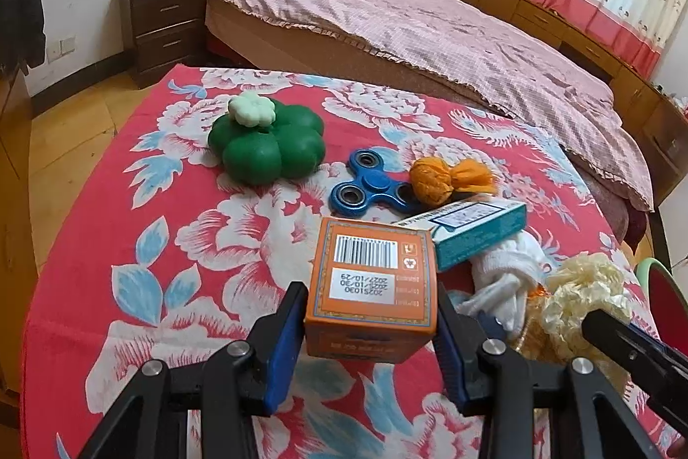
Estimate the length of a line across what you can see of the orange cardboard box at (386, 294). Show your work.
Real size ≈ 4.3 cm
Opposite edges: (310, 285), (436, 301)
Apparent size = √((436 - 310)² + (301 - 285)²) = 127 px
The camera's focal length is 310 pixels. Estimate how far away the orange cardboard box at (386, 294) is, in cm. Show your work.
Depth = focal length · real size / apparent size = 310 · 4.3 / 127 = 10.5 cm
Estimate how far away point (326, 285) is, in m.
0.098
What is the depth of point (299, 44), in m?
0.894
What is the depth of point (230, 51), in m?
1.151
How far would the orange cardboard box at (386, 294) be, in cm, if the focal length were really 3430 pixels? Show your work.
Depth = focal length · real size / apparent size = 3430 · 4.3 / 127 = 116.1 cm
